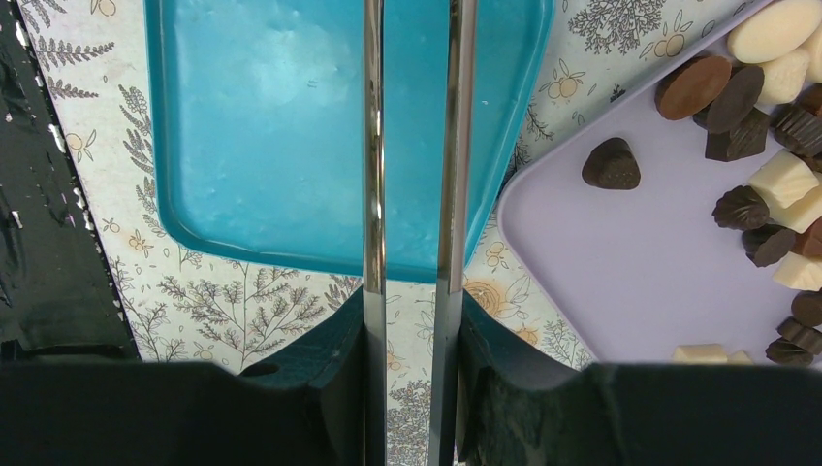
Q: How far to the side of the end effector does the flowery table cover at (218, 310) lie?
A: 131 mm left.
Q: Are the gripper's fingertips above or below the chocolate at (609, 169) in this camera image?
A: Below.
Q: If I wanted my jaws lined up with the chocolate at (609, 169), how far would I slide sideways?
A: 110 mm right.
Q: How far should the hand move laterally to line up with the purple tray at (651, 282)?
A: 170 mm right.
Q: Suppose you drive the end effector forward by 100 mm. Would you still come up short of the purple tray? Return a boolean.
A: False
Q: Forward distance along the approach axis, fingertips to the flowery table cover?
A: 61 mm.
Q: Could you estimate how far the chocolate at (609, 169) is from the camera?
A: 235 mm.
